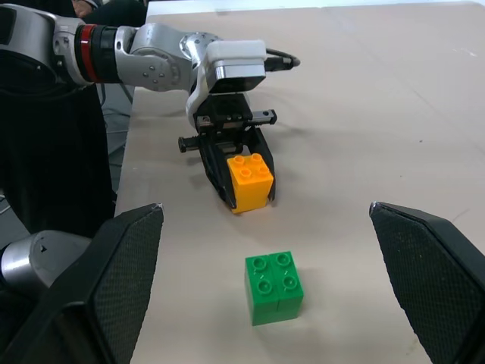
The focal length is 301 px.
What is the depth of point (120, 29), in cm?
28.5
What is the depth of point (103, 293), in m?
0.059
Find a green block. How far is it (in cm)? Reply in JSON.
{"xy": [274, 287], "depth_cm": 18.1}
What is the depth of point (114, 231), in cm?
7.4
